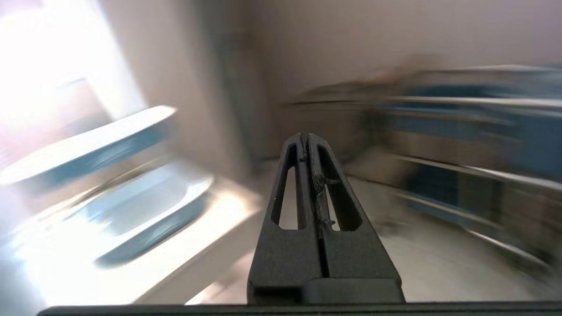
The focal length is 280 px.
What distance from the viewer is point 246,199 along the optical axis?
2.423 feet

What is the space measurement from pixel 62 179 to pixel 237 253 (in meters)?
0.446

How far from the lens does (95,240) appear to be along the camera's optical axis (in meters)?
0.685

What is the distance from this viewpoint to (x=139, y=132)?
729 millimetres

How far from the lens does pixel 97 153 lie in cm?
68.3

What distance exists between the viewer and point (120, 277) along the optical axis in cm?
61.0

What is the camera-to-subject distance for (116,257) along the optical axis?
0.658m

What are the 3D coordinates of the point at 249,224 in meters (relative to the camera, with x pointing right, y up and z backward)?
(-0.083, -0.162, -0.712)

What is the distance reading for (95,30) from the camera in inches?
33.77

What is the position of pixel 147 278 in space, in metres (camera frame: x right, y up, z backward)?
(-0.281, -0.248, -0.592)

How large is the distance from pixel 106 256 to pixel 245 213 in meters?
0.332

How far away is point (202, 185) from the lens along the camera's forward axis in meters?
0.793

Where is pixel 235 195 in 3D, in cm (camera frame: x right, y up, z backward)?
(-12.5, -9.6, -77.1)

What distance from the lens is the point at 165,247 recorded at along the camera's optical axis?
67.3 cm
